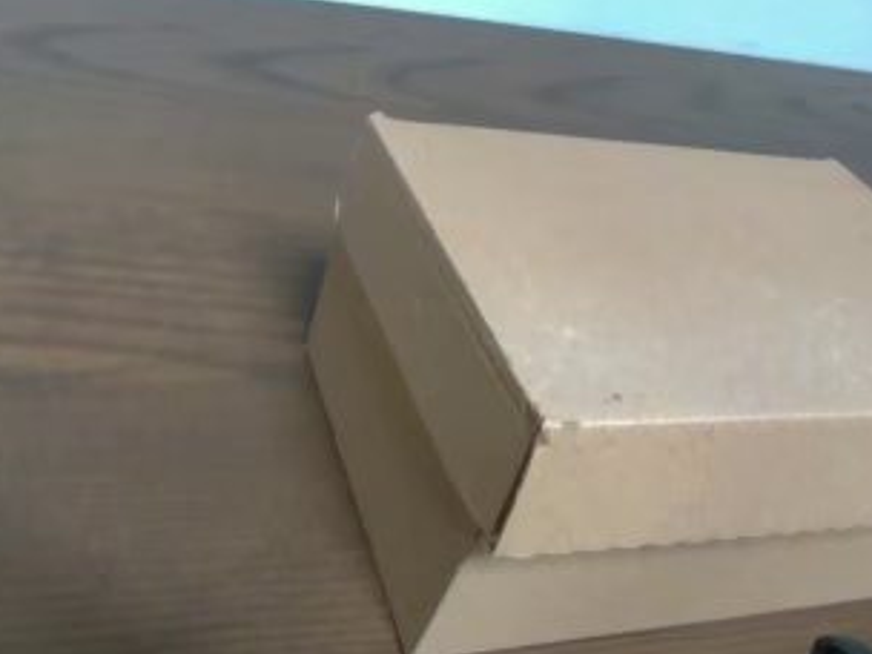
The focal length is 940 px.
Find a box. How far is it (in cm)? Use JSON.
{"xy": [686, 397], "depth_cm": 21.5}
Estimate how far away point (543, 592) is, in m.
0.253
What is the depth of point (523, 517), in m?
0.213
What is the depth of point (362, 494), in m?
0.301
